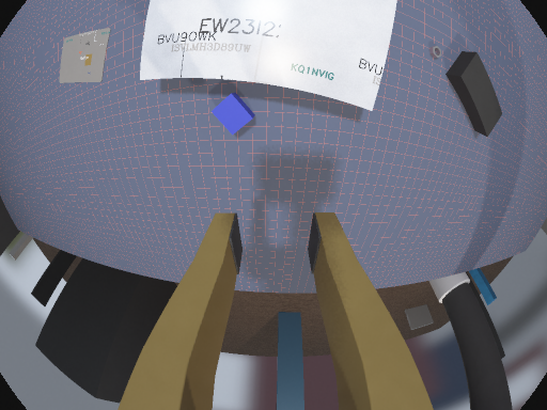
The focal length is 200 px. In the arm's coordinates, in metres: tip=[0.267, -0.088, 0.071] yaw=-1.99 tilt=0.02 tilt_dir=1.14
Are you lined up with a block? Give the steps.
Block: at (233, 113)
Where the gripper would land: (277, 161)
Offset right in the picture ≈ -0.030 m
Offset up in the picture ≈ 0.043 m
Picture right, in the arm's axes = (cos(yaw), sin(yaw)) = (cos(-1.99), sin(-1.99)) = (-0.407, -0.913)
Picture up, in the arm's axes = (-sin(yaw), cos(yaw)) = (0.913, -0.407)
Move = offset right * picture right + offset up * picture up = -0.030 * (-0.407, -0.913) + 0.043 * (0.913, -0.407) = (0.051, 0.010) m
New position = tip + move = (0.267, -0.088) + (0.051, 0.010) = (0.318, -0.078) m
Length of the move = sqrt(0.051^2 + 0.010^2) = 0.052 m
Lined up (within 0.02 m)? 0.052 >= 0.02, so no
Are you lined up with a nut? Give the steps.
Nut: at (437, 51)
Where the gripper would land: (277, 161)
Offset right in the picture ≈ 0.135 m
Offset up in the picture ≈ 0.115 m
Picture right, in the arm's axes = (cos(yaw), sin(yaw)) = (cos(-1.99), sin(-1.99)) = (-0.407, -0.913)
Picture up, in the arm's axes = (-sin(yaw), cos(yaw)) = (0.913, -0.407)
Move = offset right * picture right + offset up * picture up = 0.135 * (-0.407, -0.913) + 0.115 * (0.913, -0.407) = (0.050, -0.170) m
New position = tip + move = (0.267, -0.088) + (0.050, -0.170) = (0.317, -0.258) m
Length of the move = sqrt(0.050^2 + (-0.170)^2) = 0.177 m
Lined up (within 0.02 m)? 0.177 >= 0.02, so no
